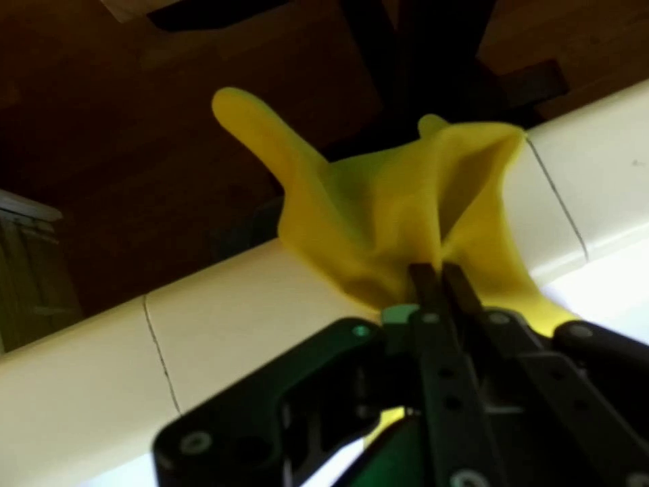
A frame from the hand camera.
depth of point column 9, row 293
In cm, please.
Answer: Looks like 33.7cm.
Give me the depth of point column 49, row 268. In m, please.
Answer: I'd estimate 0.389m.
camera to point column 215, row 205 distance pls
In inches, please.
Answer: Looks like 43.2in.
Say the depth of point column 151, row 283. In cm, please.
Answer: 109.0cm from the camera.
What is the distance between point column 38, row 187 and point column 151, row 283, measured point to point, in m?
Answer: ~0.353m
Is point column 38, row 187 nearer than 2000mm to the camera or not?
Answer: Yes
